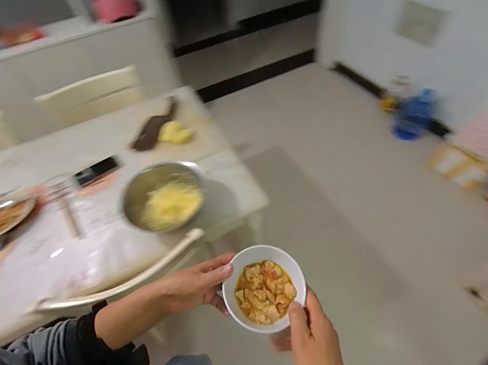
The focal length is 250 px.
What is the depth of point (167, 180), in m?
0.730
